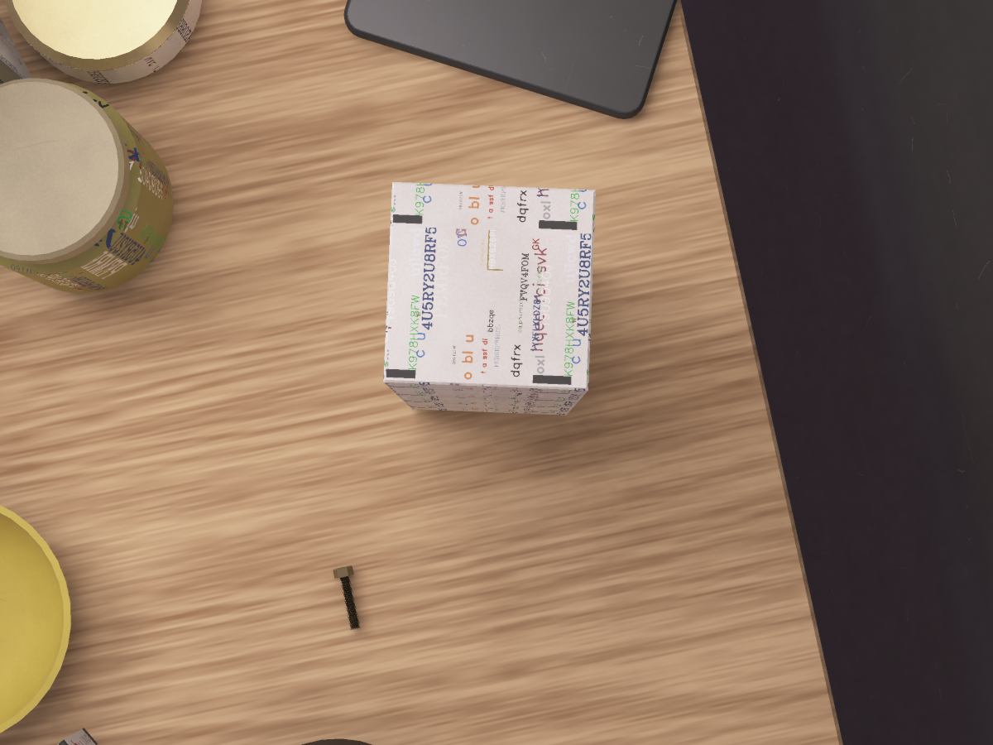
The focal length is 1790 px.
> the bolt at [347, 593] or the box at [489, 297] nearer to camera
box
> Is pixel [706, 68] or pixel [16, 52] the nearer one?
pixel [16, 52]
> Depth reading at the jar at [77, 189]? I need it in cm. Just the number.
71.9
